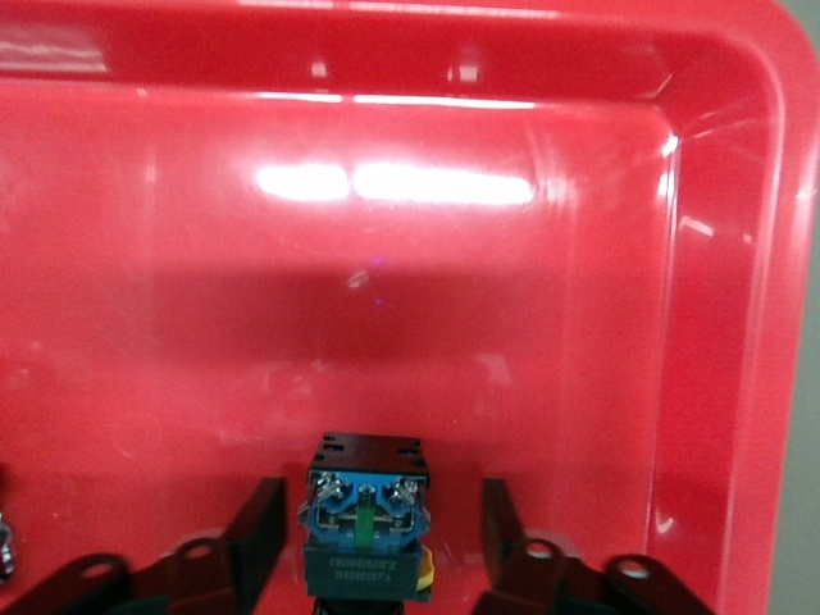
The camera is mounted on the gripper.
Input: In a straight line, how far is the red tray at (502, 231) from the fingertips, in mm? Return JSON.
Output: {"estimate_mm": 97}
